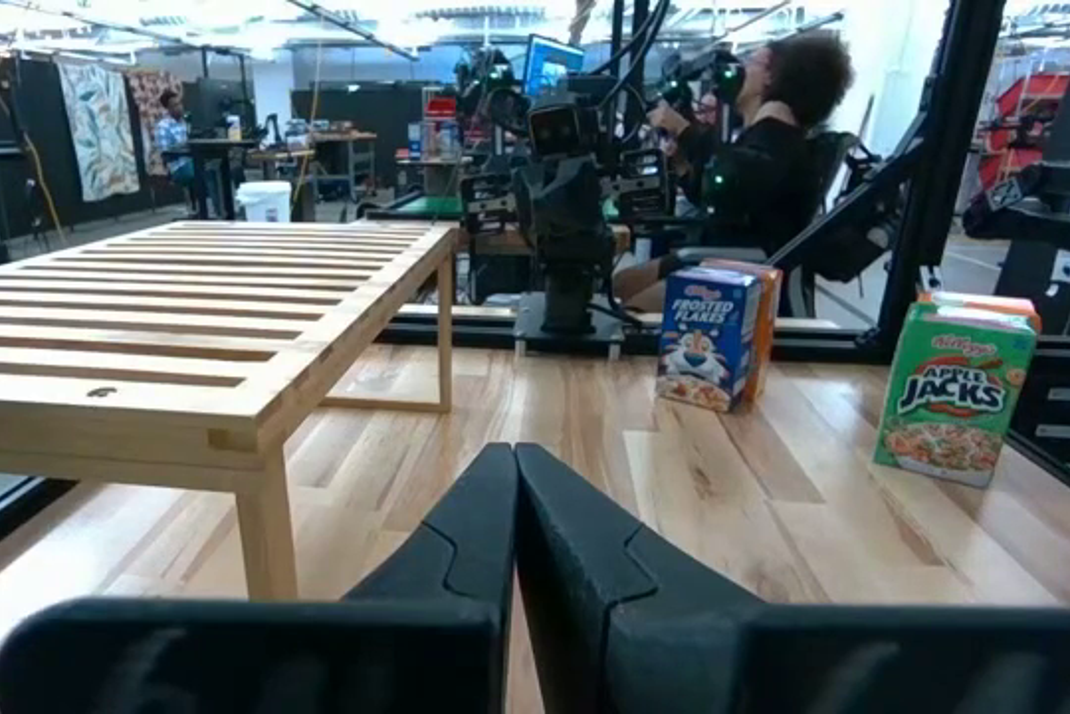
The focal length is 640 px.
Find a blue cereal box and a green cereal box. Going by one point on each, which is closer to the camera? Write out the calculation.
Blue cereal box: pixel (714, 296), depth: about 57.4 cm
Green cereal box: pixel (963, 348), depth: about 44.3 cm
Compare the depths: 44.3 < 57.4
Closer: green cereal box
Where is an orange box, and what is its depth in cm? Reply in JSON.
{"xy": [769, 276], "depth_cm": 58.0}
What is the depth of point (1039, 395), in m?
0.69
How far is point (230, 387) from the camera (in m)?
0.22
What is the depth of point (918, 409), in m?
0.47
